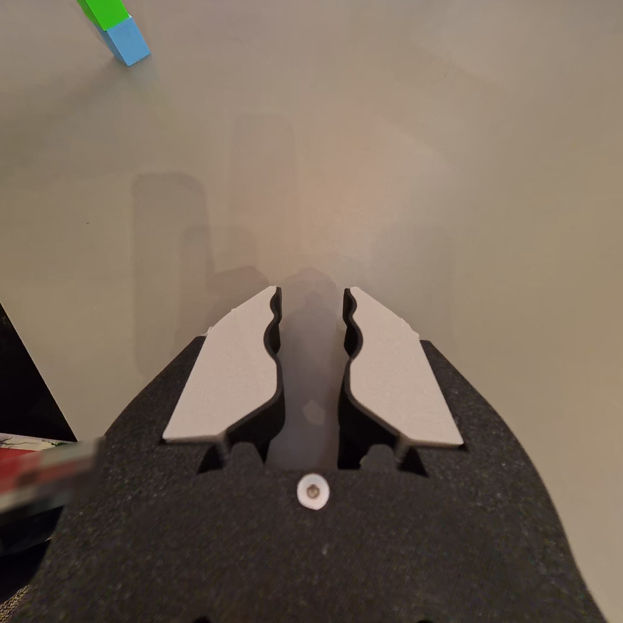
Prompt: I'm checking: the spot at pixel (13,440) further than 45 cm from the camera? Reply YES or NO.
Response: NO

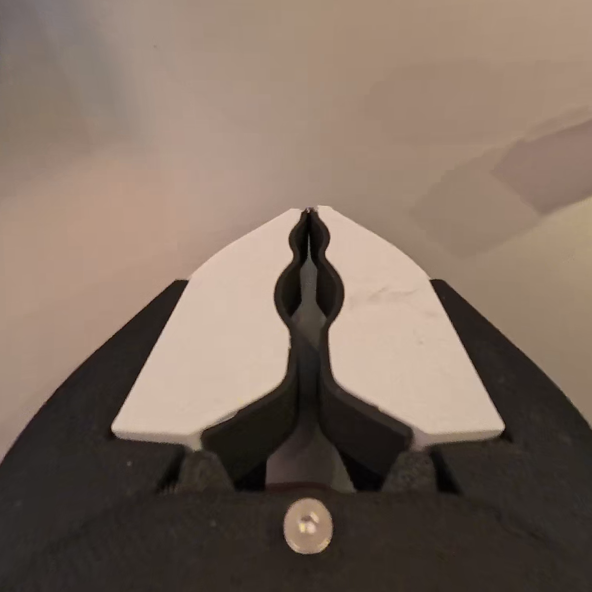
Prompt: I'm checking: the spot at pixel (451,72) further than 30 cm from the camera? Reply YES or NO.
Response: NO

